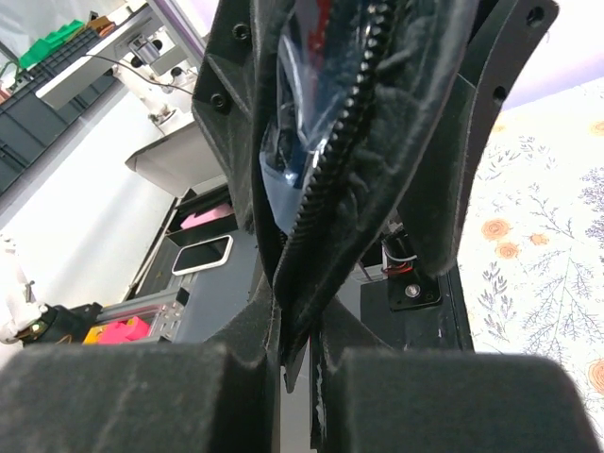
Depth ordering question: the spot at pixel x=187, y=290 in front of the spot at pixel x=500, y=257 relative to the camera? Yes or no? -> no
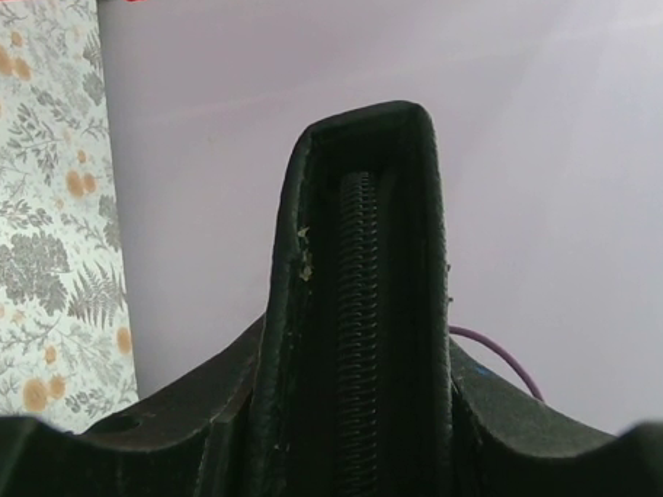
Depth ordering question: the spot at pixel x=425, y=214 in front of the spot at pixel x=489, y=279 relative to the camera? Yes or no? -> yes
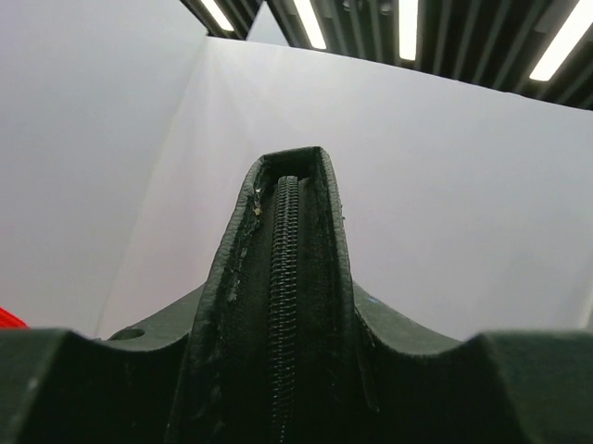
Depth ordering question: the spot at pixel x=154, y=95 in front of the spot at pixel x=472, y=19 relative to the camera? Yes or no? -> yes
